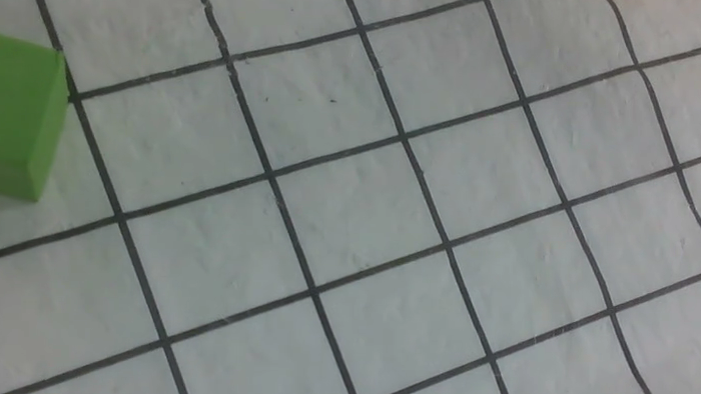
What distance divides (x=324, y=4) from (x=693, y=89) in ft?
0.509

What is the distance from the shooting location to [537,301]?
31.5 cm

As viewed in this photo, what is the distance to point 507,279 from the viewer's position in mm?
314

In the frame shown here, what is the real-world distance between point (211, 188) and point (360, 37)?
0.256 feet

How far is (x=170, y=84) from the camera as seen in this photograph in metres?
0.287

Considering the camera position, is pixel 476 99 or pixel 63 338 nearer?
pixel 63 338

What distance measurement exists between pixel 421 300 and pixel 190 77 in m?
0.104

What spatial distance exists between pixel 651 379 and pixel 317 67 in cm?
16.0

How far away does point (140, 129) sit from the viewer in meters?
0.280

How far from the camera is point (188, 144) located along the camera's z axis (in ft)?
0.927

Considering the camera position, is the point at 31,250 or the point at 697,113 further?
the point at 697,113

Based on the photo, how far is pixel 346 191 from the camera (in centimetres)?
30.1

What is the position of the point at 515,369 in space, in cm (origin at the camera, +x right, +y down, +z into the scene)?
(5.6, 5.9, 30.4)

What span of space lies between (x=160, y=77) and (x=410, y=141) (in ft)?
0.286

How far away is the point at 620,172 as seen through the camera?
1.120 ft

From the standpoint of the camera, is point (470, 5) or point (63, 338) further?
point (470, 5)

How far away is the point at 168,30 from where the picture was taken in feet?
0.960

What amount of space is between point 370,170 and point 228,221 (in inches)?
2.09

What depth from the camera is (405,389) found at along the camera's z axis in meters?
0.291

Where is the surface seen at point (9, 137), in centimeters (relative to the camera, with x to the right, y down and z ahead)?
(-8.7, -1.5, 23.4)

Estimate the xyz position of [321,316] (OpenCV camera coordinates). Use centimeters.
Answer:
(-0.9, 3.9, 28.9)
